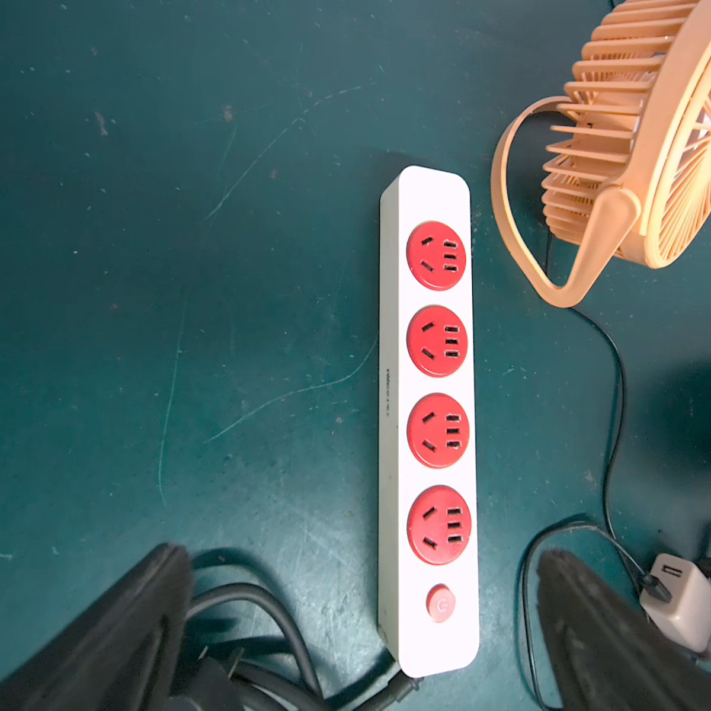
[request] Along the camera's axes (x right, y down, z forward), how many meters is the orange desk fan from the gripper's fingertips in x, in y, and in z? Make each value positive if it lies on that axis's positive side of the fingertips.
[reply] 0.130, -0.150, 0.077
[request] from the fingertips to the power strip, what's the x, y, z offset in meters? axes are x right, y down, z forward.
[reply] 0.031, 0.005, 0.104
